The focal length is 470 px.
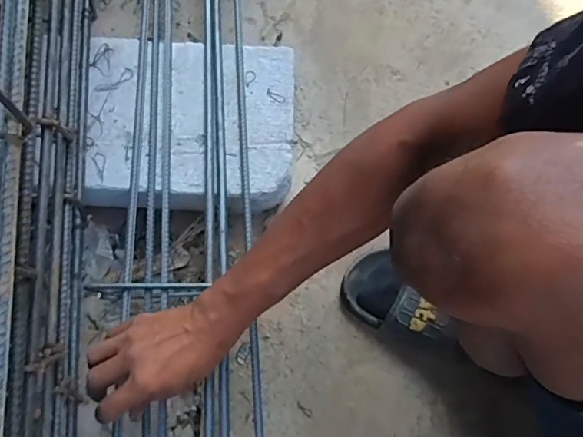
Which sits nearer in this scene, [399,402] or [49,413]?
[49,413]

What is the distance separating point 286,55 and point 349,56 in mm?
131

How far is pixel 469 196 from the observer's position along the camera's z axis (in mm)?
212

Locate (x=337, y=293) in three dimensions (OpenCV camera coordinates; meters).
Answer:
(0.054, 0.094, 0.587)

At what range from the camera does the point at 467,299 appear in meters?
0.21

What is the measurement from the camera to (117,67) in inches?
21.89

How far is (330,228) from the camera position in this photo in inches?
15.07

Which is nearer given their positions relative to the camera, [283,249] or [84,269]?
[283,249]

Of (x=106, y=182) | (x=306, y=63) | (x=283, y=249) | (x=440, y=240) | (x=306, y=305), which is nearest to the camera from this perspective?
(x=440, y=240)

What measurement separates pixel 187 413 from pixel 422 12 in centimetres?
63.8

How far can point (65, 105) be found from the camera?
1.491 ft

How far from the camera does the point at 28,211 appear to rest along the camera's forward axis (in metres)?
0.35

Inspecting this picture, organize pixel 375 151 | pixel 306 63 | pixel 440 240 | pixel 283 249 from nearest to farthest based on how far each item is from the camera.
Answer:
pixel 440 240 < pixel 375 151 < pixel 283 249 < pixel 306 63

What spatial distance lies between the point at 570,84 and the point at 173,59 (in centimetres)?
44.5

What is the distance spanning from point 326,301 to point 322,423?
14.2 centimetres

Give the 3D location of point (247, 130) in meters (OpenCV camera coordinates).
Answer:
(-0.054, -0.103, 0.557)

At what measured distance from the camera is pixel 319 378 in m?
0.56

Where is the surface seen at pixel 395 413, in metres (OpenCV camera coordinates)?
(0.118, 0.229, 0.559)

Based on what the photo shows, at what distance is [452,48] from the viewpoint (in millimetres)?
703

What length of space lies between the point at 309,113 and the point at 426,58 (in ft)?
0.62

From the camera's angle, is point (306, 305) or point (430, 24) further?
point (430, 24)

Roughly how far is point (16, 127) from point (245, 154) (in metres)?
0.29

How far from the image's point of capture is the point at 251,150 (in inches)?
21.69
